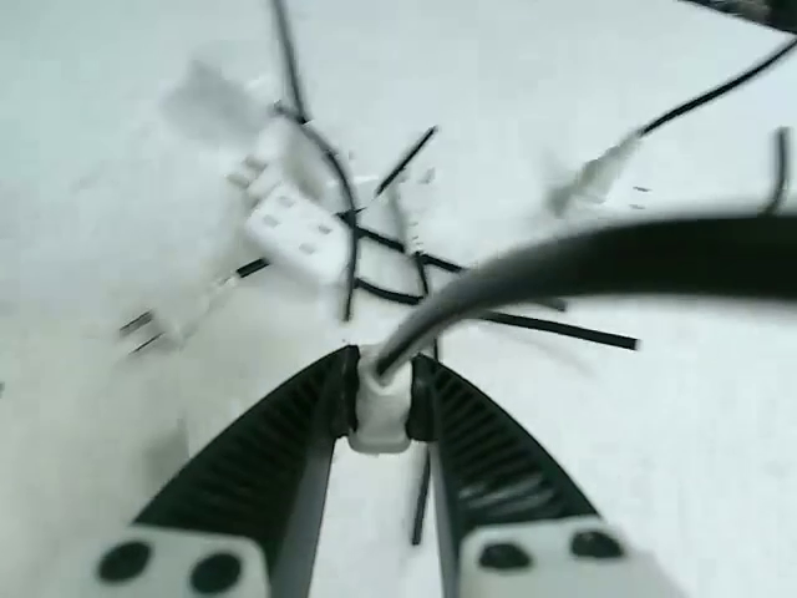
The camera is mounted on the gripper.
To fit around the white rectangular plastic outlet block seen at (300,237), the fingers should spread 3 cm.
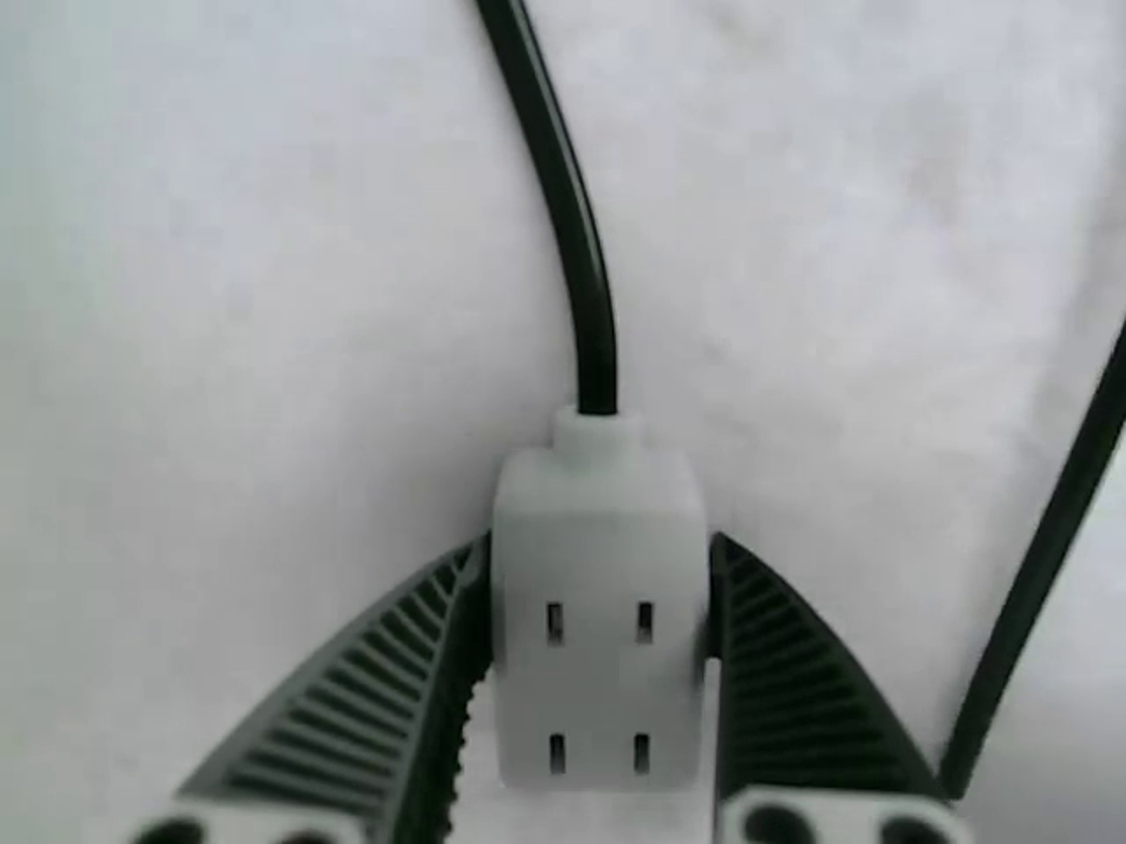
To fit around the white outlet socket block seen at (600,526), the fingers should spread 3 cm.
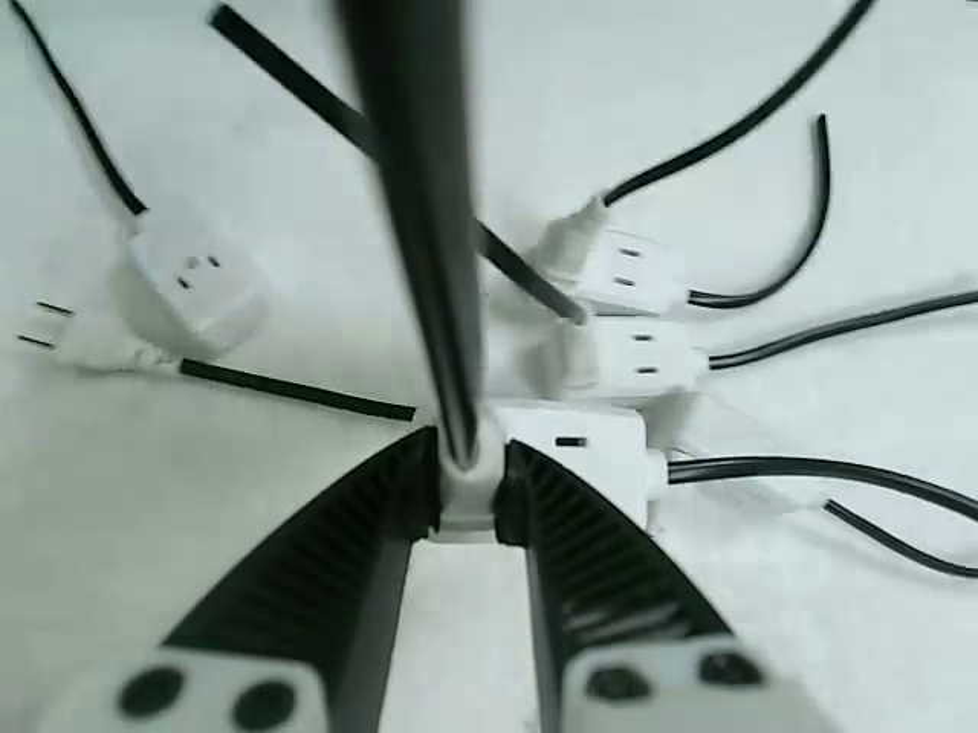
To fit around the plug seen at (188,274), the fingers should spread 5 cm.
